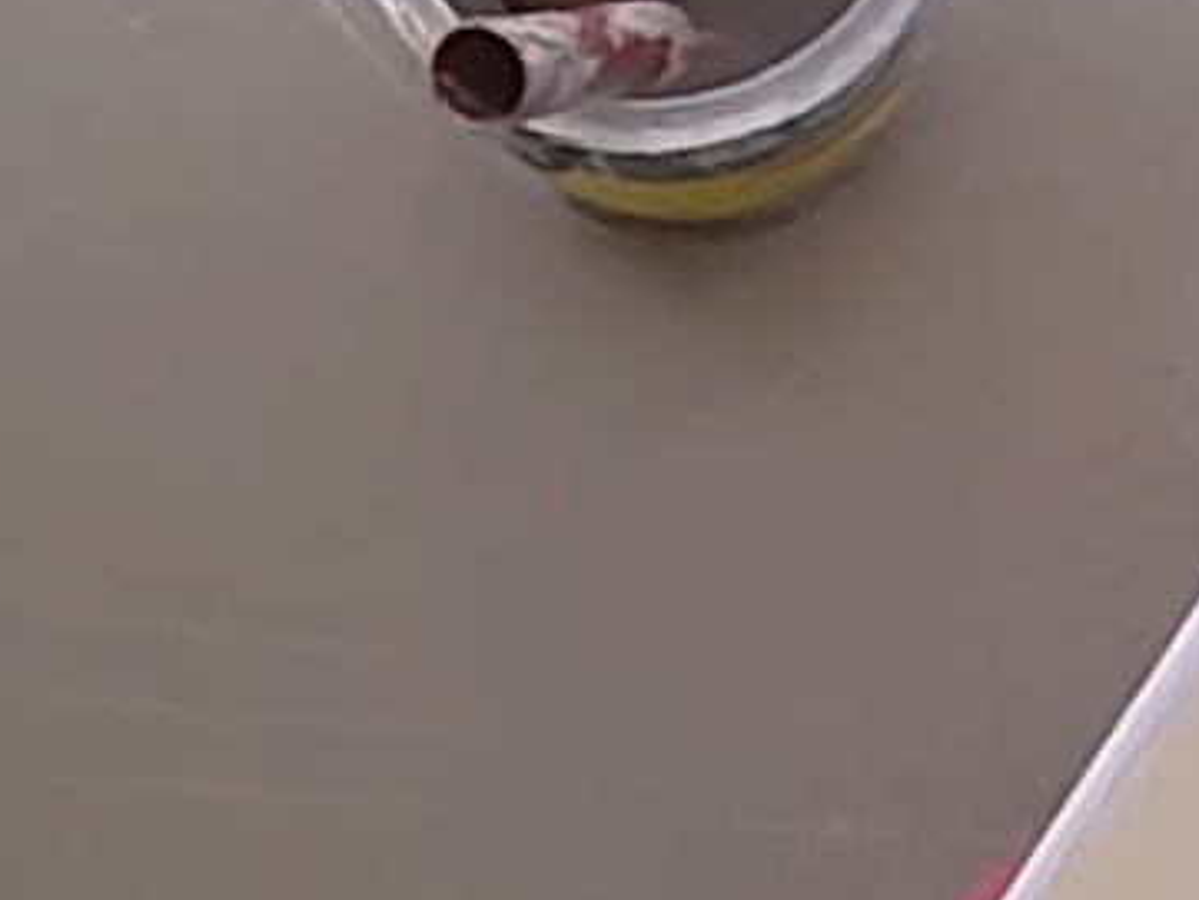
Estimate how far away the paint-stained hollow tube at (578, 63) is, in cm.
53.5
